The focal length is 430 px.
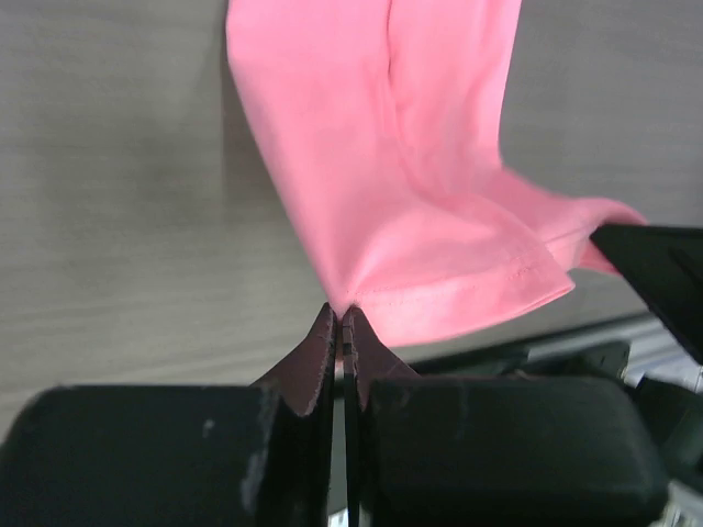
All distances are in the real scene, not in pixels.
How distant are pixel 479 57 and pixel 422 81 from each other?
0.161 feet

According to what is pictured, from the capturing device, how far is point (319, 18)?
0.839ft

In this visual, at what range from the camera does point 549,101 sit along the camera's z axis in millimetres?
358

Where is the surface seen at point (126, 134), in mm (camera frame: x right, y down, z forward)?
(-122, -71, 230)

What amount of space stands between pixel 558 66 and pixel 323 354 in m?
0.360

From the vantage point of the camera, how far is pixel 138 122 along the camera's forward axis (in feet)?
0.759

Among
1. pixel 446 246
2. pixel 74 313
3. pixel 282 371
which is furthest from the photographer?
pixel 74 313

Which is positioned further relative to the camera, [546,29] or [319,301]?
[546,29]

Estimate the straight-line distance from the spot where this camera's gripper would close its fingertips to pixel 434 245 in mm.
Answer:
77

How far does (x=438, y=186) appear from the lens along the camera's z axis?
0.289 metres

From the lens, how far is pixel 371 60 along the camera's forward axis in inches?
10.78

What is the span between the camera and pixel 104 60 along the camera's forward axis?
0.718 feet

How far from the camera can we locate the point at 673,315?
192 millimetres

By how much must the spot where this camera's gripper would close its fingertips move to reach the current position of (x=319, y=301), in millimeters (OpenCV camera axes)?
(-20, 7, 155)

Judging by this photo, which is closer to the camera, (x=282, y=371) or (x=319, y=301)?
(x=282, y=371)

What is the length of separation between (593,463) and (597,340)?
496 millimetres

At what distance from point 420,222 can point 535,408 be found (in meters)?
0.180

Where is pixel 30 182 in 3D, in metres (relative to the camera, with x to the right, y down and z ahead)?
(-0.163, -0.042, 0.216)

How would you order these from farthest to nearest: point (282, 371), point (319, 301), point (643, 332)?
point (643, 332)
point (319, 301)
point (282, 371)

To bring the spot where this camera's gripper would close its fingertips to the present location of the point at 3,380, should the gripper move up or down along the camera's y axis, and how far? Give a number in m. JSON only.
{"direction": "down", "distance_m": 0.044}

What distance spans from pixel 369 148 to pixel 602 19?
0.261 m

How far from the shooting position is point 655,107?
1.375 feet

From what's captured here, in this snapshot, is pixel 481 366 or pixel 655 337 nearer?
pixel 481 366

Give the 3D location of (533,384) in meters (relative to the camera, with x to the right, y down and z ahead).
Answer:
(0.015, 0.010, 0.035)

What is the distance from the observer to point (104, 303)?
24.4cm

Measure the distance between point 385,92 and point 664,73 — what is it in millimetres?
320

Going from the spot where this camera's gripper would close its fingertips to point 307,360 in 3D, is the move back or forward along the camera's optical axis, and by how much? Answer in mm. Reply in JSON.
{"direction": "back", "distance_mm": 52}
